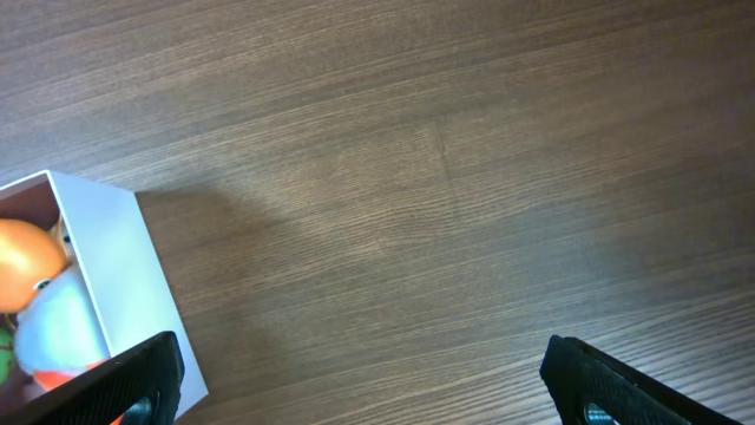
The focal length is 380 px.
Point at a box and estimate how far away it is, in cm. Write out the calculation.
Pixel: (143, 316)
Edges: (40, 171), (204, 381)
Size in pixels = sqrt((204 - 40)**2 + (381 - 171)**2) = 266 px
Actual size ~ 19.9 cm
Distance = focal length * actual size / size in pixels = 380 * 19.9 / 266 = 28.4 cm
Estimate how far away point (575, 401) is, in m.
0.09
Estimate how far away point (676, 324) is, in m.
0.32
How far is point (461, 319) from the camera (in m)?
0.33
